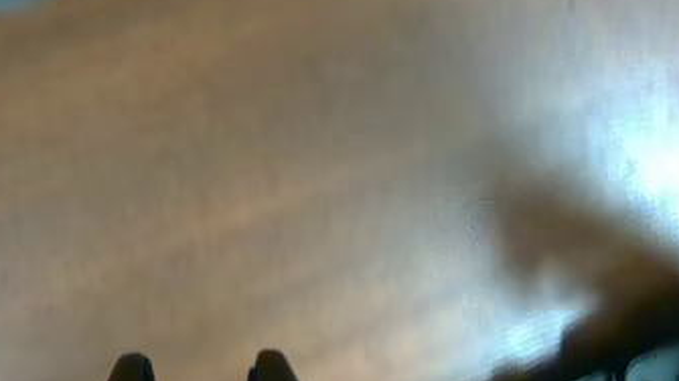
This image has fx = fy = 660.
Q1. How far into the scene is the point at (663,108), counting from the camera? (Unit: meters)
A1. 0.394 m

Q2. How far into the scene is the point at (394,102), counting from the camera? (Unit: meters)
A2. 0.358 m

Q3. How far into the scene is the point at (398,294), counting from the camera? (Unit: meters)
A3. 0.373 m

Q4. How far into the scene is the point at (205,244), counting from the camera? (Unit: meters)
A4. 0.344 m

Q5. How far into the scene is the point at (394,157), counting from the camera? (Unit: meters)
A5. 0.362 m

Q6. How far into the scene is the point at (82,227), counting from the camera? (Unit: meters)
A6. 0.328 m

